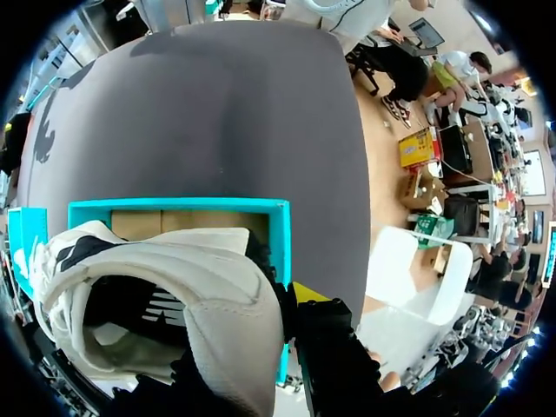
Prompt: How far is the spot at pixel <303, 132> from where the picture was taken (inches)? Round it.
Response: Approx. 15 inches.

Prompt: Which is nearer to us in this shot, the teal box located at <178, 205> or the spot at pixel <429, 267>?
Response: The teal box located at <178, 205>.

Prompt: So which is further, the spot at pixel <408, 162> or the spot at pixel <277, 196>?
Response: The spot at pixel <408, 162>.

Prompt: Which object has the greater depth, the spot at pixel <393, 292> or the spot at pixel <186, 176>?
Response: The spot at pixel <393, 292>.

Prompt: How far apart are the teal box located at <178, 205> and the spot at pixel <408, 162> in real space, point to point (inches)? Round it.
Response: Approx. 65 inches.

